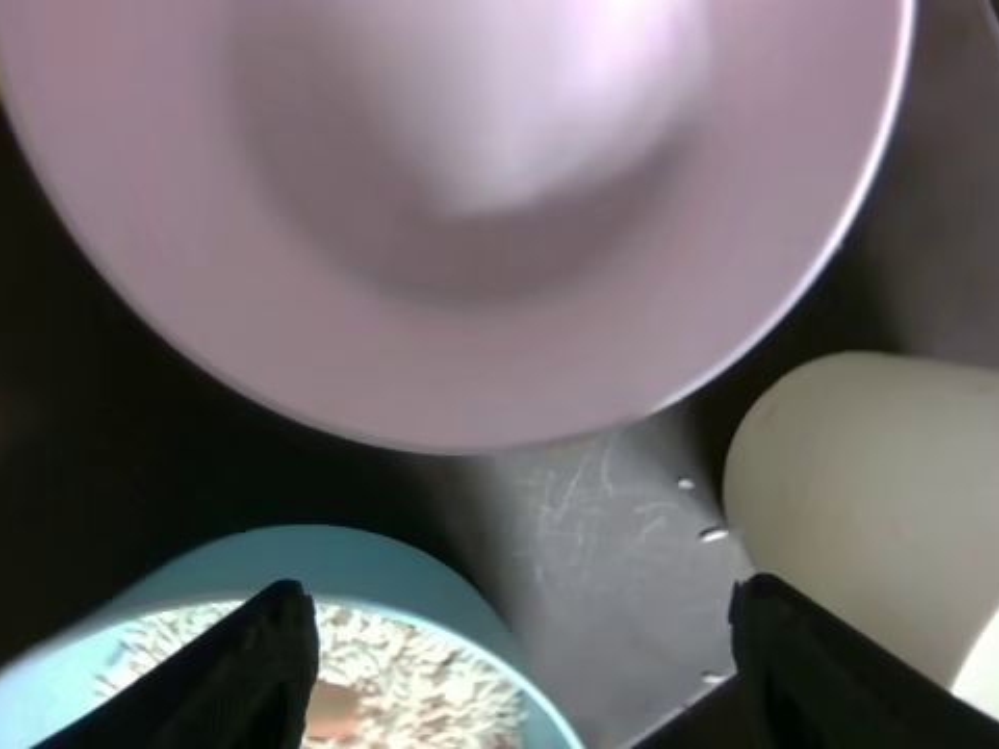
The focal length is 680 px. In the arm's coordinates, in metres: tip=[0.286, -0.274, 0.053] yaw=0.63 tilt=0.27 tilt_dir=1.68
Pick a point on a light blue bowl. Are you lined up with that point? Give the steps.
Light blue bowl: at (361, 571)
Spot straight below the gripper: (478, 469)
Offset right in the image: about -0.023 m
Offset up in the image: about -0.010 m
Image right, in the arm's axes = (cos(yaw), sin(yaw)) = (cos(0.63), sin(0.63)) = (0.808, 0.589)
Image up, in the arm's axes = (-sin(yaw), cos(yaw)) = (-0.589, 0.808)
Move = offset right * image right + offset up * image up = -0.023 * (0.808, 0.589) + (-0.010) * (-0.589, 0.808) = (-0.013, -0.022) m
Target = tip + move = (0.286, -0.274) + (-0.013, -0.022) = (0.273, -0.296) m
Length of the move = sqrt((-0.013)^2 + (-0.022)^2) = 0.026 m
Lined up (within 0.02 m)? 0.026 >= 0.02, so no
